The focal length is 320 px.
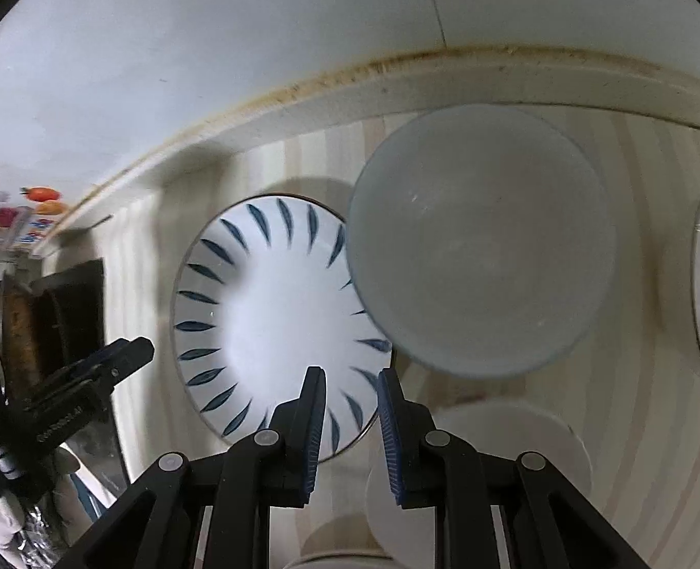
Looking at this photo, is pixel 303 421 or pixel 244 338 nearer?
pixel 303 421

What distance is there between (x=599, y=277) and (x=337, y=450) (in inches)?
7.01

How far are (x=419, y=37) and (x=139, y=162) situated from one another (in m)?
0.257

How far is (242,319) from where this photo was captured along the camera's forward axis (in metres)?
0.225

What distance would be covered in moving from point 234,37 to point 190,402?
25.6 cm

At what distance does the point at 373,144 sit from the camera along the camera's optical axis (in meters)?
0.193

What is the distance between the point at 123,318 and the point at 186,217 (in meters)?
0.152

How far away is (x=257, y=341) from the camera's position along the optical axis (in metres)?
0.220

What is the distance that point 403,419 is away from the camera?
0.276ft

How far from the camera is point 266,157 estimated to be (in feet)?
0.723

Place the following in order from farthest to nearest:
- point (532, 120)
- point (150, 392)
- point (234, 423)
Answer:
1. point (150, 392)
2. point (234, 423)
3. point (532, 120)

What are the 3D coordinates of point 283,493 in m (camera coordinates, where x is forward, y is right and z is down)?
(0.062, -0.016, 0.049)

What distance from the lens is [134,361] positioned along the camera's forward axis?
0.192m

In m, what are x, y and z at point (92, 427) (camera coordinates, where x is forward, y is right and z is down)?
(0.163, -0.197, 0.106)

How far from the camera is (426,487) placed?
0.204 ft

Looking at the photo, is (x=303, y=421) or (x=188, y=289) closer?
(x=303, y=421)

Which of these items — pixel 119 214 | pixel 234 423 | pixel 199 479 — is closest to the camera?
pixel 199 479

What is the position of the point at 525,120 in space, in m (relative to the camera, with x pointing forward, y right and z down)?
(0.109, 0.075, -0.072)

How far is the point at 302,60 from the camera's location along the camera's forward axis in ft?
0.473

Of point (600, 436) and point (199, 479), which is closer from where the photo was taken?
point (199, 479)

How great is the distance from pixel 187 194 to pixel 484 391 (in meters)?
0.282

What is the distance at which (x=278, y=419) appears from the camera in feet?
0.282

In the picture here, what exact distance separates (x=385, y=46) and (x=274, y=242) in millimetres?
146
